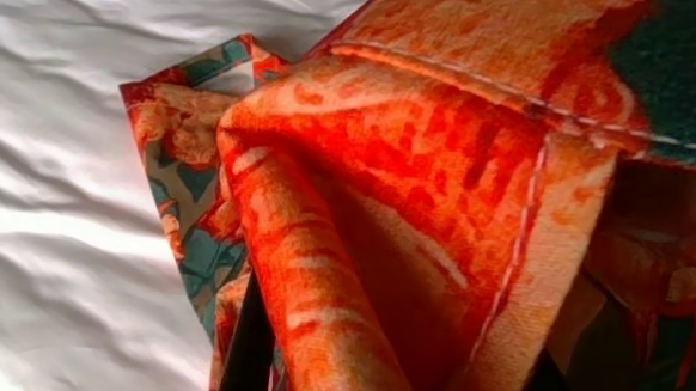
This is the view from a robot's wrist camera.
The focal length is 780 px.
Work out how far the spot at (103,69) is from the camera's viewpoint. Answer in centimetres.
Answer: ~52.2 centimetres
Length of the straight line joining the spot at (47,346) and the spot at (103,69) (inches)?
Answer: ~7.8 inches
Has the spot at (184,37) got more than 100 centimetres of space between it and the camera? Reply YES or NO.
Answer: NO
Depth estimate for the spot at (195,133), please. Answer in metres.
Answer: ~0.470 metres
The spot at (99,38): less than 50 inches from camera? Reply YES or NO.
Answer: YES
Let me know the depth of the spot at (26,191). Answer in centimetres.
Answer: ~47.2 centimetres
